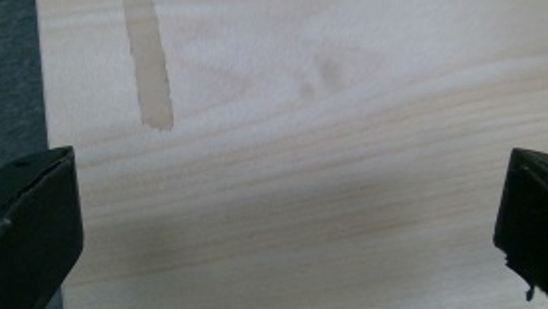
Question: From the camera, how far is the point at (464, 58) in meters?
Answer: ~0.135m

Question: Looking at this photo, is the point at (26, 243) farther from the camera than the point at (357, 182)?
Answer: No

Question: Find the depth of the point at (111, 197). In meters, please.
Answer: ~0.122m

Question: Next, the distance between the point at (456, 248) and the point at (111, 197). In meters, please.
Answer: ~0.100m

